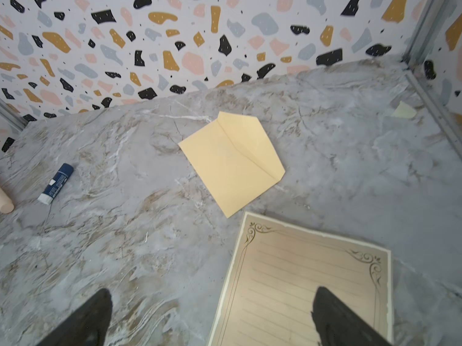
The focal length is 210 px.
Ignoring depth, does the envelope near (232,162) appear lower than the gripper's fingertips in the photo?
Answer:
No.
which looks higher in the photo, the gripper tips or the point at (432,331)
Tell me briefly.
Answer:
The gripper tips are higher in the photo.
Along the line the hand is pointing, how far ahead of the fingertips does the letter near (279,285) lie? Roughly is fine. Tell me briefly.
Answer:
That'd be 5 inches.
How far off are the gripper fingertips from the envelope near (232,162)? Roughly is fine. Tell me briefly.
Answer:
Approximately 13 inches.
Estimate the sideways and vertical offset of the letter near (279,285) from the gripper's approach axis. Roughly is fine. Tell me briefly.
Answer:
You'd move 4 inches to the right and 6 inches down.
